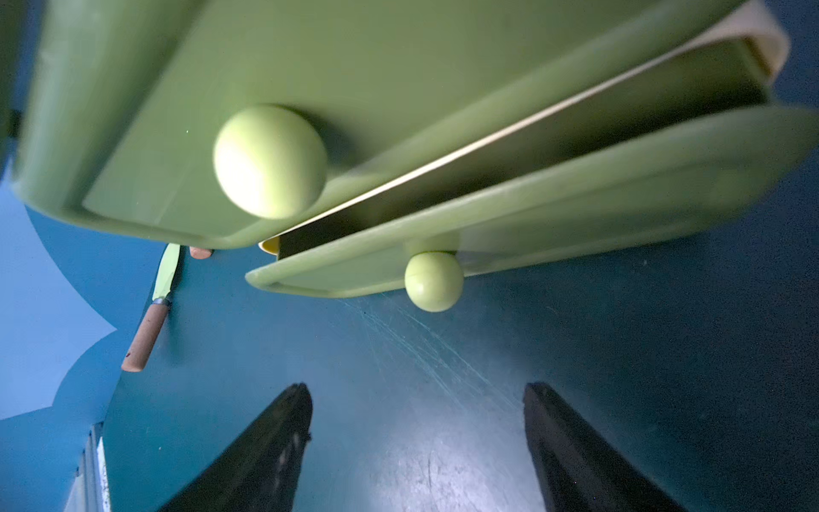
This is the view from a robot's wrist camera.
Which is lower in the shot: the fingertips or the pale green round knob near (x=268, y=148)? In the shot, the fingertips appear lower than the pale green round knob near (x=268, y=148).
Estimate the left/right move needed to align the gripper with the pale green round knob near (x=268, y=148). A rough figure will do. My estimate is 3 centimetres to the left.
